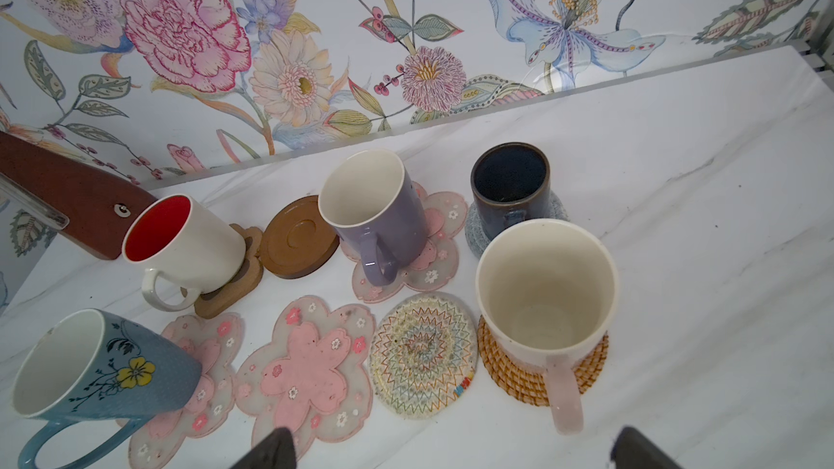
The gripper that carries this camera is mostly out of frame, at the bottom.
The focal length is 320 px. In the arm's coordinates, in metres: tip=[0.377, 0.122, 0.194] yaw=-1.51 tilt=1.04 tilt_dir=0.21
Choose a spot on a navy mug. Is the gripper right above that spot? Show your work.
Navy mug: at (101, 368)
Going straight down, the gripper lands at: (507, 463)
Gap right in the picture ≈ -0.306 m
Gap up in the picture ≈ 0.063 m
Picture right, in the arm's axes = (cos(yaw), sin(yaw)) = (cos(-1.51), sin(-1.51)) = (0.061, -0.998)
Picture up, in the arm's axes = (-sin(yaw), cos(yaw)) = (0.998, 0.061)
Move = gap right × picture right + gap up × picture up = -0.306 × (0.061, -0.998) + 0.063 × (0.998, 0.061) = (0.044, 0.309) m
New position = tip + move = (0.377, 0.122) + (0.044, 0.309) = (0.421, 0.431) m
Distance to move = √(0.044² + 0.309²) = 0.312 m
Lined up (within 0.02 m)? 0.312 ≥ 0.02, so no
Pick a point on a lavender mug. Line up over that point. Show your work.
Lavender mug: at (352, 203)
Going straight down, the gripper lands at: (507, 463)
Gap right in the picture ≈ -0.131 m
Gap up in the picture ≈ 0.216 m
Picture right, in the arm's axes = (cos(yaw), sin(yaw)) = (cos(-1.51), sin(-1.51)) = (0.061, -0.998)
Picture up, in the arm's axes = (-sin(yaw), cos(yaw)) = (0.998, 0.061)
Move = gap right × picture right + gap up × picture up = -0.131 × (0.061, -0.998) + 0.216 × (0.998, 0.061) = (0.208, 0.144) m
New position = tip + move = (0.377, 0.122) + (0.208, 0.144) = (0.585, 0.266) m
Distance to move = √(0.208² + 0.144²) = 0.253 m
Lined up already (within 0.02 m)? 0.253 ≥ 0.02, so no
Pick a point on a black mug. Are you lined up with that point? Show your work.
Black mug: at (509, 179)
Going straight down, the gripper lands at: (507, 463)
Gap right in the picture ≈ 0.028 m
Gap up in the picture ≈ 0.209 m
Picture right, in the arm's axes = (cos(yaw), sin(yaw)) = (cos(-1.51), sin(-1.51)) = (0.061, -0.998)
Picture up, in the arm's axes = (-sin(yaw), cos(yaw)) = (0.998, 0.061)
Move = gap right × picture right + gap up × picture up = 0.028 × (0.061, -0.998) + 0.209 × (0.998, 0.061) = (0.210, -0.015) m
New position = tip + move = (0.377, 0.122) + (0.210, -0.015) = (0.587, 0.107) m
Distance to move = √(0.210² + (-0.015)²) = 0.211 m
Lined up (within 0.02 m)? 0.211 ≥ 0.02, so no
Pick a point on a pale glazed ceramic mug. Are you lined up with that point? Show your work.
Pale glazed ceramic mug: at (184, 246)
Going straight down, the gripper lands at: (507, 463)
Gap right in the picture ≈ -0.309 m
Gap up in the picture ≈ 0.185 m
Picture right, in the arm's axes = (cos(yaw), sin(yaw)) = (cos(-1.51), sin(-1.51)) = (0.061, -0.998)
Picture up, in the arm's axes = (-sin(yaw), cos(yaw)) = (0.998, 0.061)
Move = gap right × picture right + gap up × picture up = -0.309 × (0.061, -0.998) + 0.185 × (0.998, 0.061) = (0.166, 0.320) m
New position = tip + move = (0.377, 0.122) + (0.166, 0.320) = (0.543, 0.442) m
Distance to move = √(0.166² + 0.320²) = 0.360 m
Lined up (within 0.02 m)? 0.360 ≥ 0.02, so no
